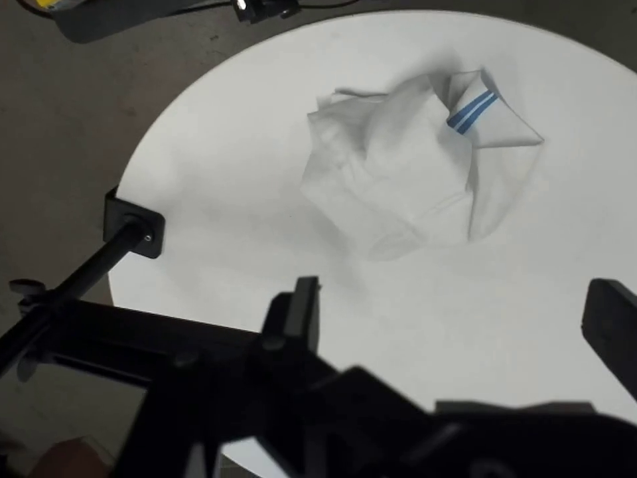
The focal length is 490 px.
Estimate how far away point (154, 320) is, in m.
0.51
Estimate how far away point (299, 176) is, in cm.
62.1
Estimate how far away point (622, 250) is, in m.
0.59
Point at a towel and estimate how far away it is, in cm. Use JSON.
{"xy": [421, 161], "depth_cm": 48.3}
